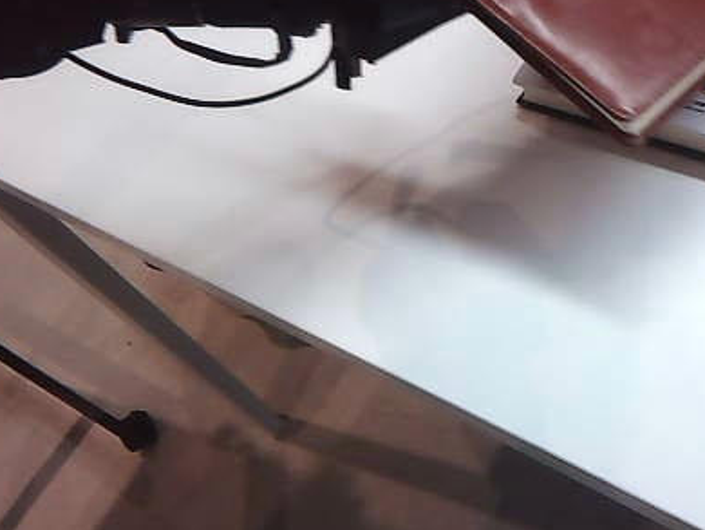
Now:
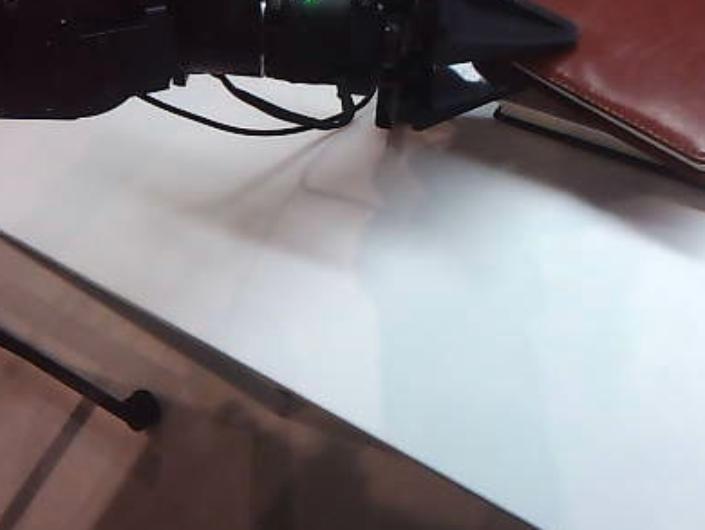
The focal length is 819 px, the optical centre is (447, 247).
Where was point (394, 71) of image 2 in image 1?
moved
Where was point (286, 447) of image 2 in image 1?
[281, 470]
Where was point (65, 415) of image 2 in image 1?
[60, 435]
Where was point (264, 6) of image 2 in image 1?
moved
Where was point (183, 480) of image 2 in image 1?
[176, 501]
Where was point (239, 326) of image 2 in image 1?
[269, 285]
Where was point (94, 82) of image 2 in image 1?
moved
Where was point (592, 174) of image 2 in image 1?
[605, 151]
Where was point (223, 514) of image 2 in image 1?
out of view
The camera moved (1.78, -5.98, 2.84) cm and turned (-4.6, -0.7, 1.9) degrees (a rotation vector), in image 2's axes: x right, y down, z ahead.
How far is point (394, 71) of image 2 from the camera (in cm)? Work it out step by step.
Same point in image 1: it moved, so can't triangulate
Estimated depth ~ 43.0 cm
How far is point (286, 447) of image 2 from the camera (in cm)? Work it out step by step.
Same point in image 1: (281, 470)
Lens distortion: small
With the camera's turn undone = (281, 470) rotated by (4.6, 0.7, -1.9) degrees = (301, 405)
Shift in y = 405 - 447 = -42 px
Pixels from centre = 405 - 247 = 158 px
Depth = (focal length * move down - pixels from centre * move ahead) / shift = (819 * (-5.98) - 158 * 2.84) / (-42) = (-4897.62 - 448.72) / (-42) = -5346.34 / (-42) = 127.3 cm
